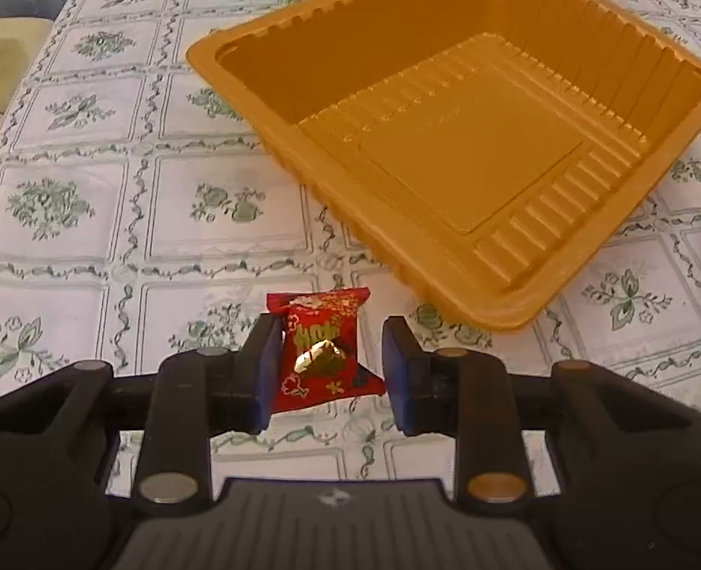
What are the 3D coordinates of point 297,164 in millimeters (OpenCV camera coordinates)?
(-21, -49, 223)

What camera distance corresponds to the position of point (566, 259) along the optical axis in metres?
0.202

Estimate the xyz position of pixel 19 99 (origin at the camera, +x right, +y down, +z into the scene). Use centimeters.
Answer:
(-23.3, -12.1, 32.7)

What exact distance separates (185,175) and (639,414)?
0.888 feet

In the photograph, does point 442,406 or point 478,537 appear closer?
point 478,537

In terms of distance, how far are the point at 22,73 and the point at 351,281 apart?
0.811 m

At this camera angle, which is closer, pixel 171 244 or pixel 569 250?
pixel 569 250

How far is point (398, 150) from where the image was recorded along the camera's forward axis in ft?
1.047

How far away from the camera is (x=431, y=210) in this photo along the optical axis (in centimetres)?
29.5

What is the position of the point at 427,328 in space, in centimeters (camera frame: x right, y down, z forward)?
(3.5, 2.1, 25.5)

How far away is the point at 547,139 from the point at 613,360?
15.4 centimetres

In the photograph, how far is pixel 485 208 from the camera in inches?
11.69

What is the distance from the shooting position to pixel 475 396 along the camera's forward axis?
89mm

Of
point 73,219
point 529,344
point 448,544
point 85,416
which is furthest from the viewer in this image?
point 73,219

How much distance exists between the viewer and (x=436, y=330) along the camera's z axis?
0.837 ft

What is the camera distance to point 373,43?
12.97 inches

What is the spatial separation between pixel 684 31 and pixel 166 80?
0.491m

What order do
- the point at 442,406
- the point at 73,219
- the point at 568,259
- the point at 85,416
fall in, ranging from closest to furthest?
the point at 85,416, the point at 442,406, the point at 568,259, the point at 73,219

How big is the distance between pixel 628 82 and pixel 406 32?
0.526ft

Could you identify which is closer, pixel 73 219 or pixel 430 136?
pixel 73 219

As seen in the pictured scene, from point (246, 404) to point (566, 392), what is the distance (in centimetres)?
5.5

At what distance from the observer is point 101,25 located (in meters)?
0.392

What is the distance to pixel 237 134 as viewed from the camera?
318 mm
